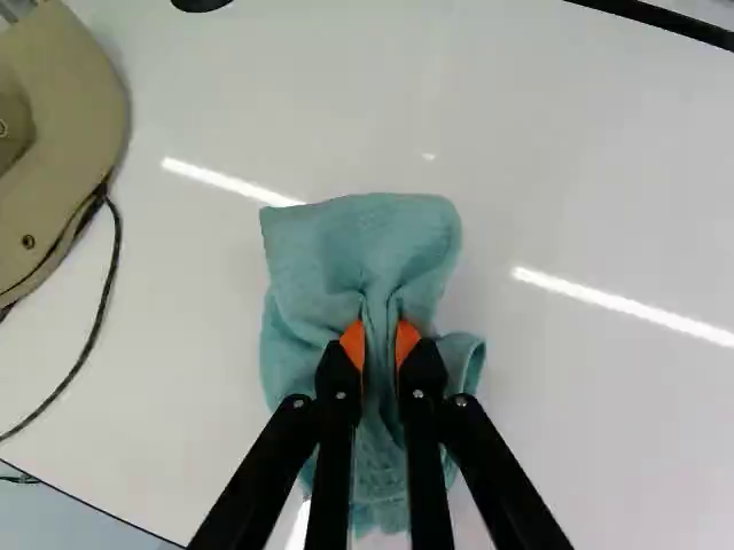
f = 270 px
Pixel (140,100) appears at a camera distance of 266 millimeters.
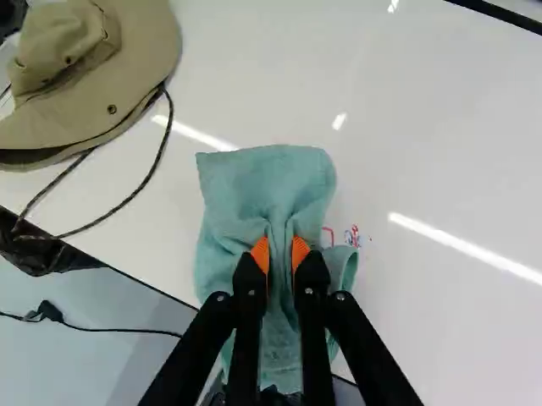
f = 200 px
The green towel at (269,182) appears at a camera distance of 160 millimeters.
